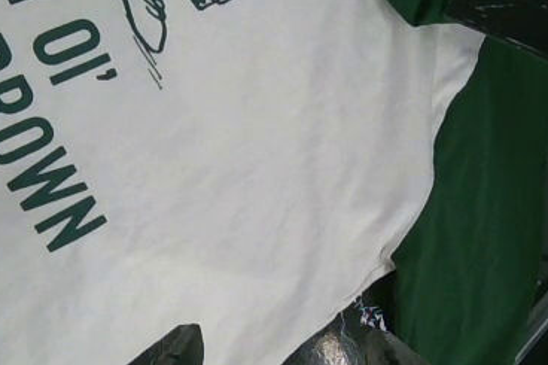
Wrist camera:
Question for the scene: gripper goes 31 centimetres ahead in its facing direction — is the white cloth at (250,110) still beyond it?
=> no
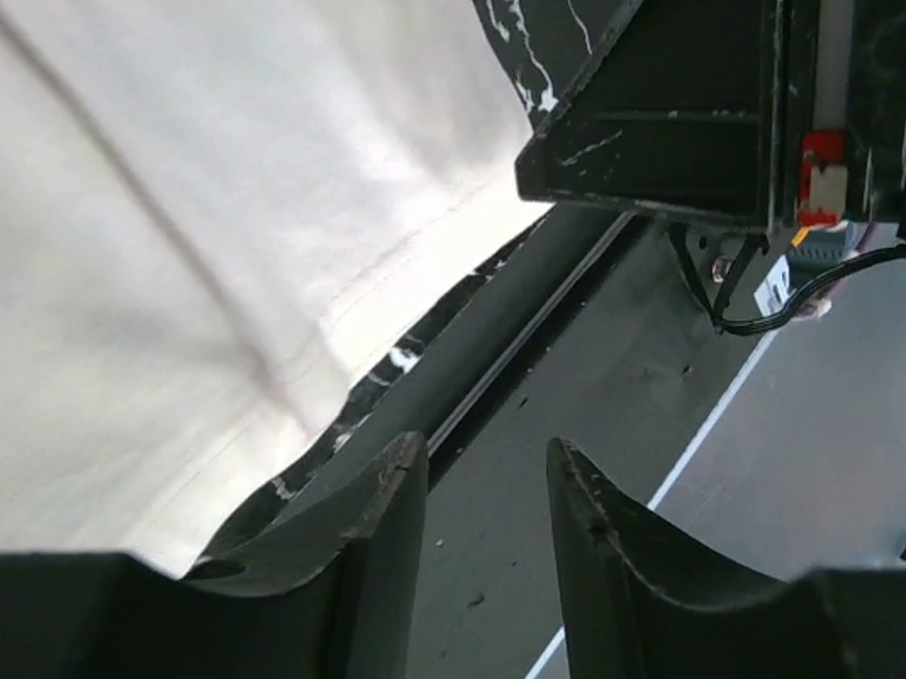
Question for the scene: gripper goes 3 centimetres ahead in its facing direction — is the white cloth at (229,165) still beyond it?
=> yes
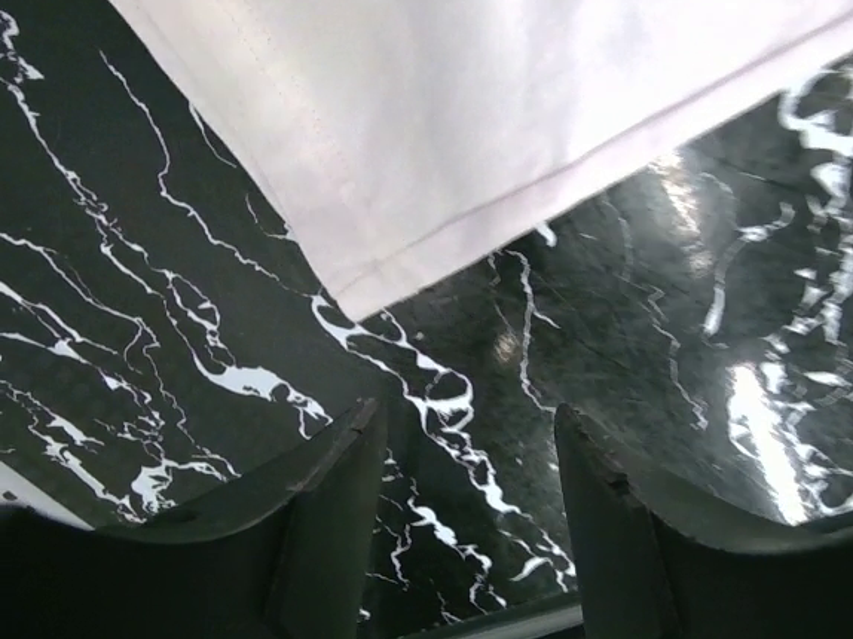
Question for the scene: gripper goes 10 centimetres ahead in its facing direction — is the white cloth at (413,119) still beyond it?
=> no
